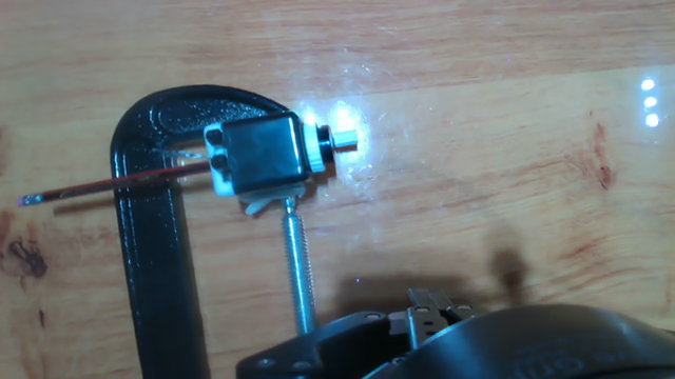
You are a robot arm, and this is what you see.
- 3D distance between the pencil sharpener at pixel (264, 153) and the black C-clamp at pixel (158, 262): 5 inches.
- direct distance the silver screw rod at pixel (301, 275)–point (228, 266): 2 inches.
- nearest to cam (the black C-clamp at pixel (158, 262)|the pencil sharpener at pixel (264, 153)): The pencil sharpener.
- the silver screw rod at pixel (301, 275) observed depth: 14 inches.
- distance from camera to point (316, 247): 15 inches.
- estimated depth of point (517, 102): 15 inches.
